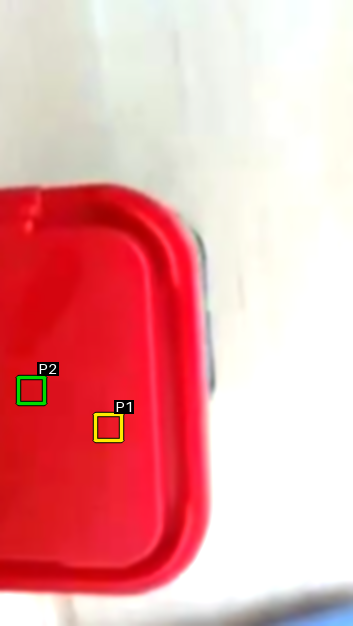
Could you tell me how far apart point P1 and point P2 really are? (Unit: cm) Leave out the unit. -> 1
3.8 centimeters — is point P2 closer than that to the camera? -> nope
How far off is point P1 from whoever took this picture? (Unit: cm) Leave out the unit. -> 8
